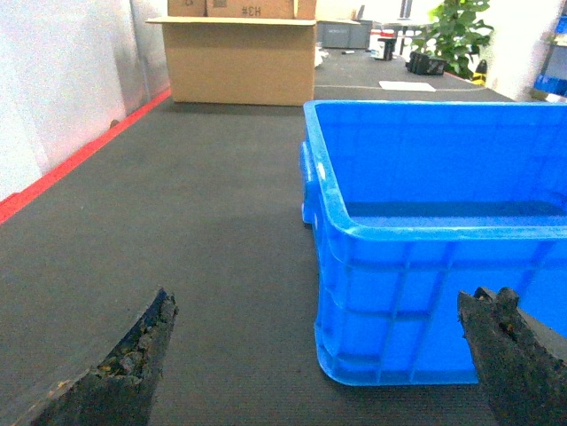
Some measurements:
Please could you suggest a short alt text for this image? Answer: Empty blue bin on a dark grey surface
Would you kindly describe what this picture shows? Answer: An open blue bin stands on a dark grey surface between two dark gripper fingers, with a cardboard box and some greenery in the background.
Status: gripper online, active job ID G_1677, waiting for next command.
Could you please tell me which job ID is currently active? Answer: The active job ID is G_1677.
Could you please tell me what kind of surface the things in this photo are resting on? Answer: They are resting on a flat, dark grey surface.
gripper pushed 30 centimetres where it points... still short of the box @ (x=426, y=266)? Answer: No
